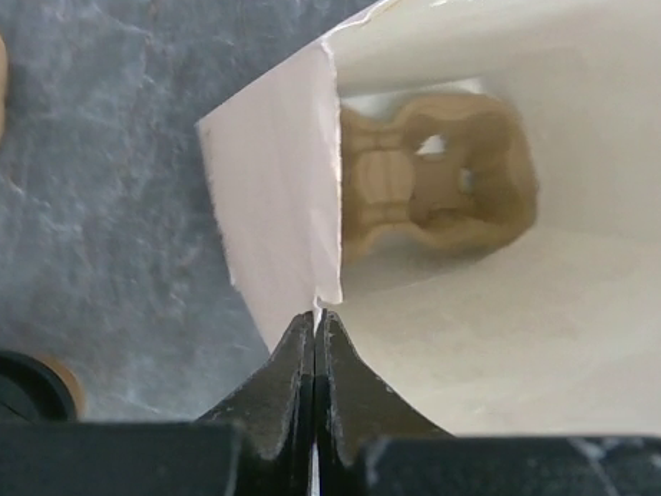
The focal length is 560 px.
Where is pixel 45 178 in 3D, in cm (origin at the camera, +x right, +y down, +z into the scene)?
(-19.2, -4.7, 37.4)

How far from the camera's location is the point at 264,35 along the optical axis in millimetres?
411

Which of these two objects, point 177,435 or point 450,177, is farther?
point 450,177

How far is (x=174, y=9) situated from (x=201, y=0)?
0.021 metres

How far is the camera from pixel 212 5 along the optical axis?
1.331ft

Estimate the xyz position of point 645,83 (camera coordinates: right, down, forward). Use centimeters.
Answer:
(15.7, -8.2, 28.1)

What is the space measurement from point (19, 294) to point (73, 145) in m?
0.106

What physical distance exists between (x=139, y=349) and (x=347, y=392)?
31.7 centimetres

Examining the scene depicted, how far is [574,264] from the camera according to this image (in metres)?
0.312

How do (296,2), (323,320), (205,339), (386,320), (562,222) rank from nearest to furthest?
(323,320) < (386,320) < (562,222) < (205,339) < (296,2)

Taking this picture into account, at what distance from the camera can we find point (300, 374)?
0.100 m

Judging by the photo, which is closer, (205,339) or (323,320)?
(323,320)

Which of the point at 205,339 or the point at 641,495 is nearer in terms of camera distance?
the point at 641,495

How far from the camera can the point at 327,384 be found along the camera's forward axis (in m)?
0.096

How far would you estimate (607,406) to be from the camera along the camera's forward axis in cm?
19.0

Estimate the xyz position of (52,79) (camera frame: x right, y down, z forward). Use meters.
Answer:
(-0.190, -0.115, 0.380)

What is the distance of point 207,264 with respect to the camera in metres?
0.390

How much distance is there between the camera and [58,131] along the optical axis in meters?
0.378

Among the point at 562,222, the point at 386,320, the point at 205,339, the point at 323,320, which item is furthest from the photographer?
the point at 205,339

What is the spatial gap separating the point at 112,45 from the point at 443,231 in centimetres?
26.4

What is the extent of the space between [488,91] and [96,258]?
289mm

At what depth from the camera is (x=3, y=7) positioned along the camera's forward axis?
1.240 ft

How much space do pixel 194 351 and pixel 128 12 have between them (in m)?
0.243
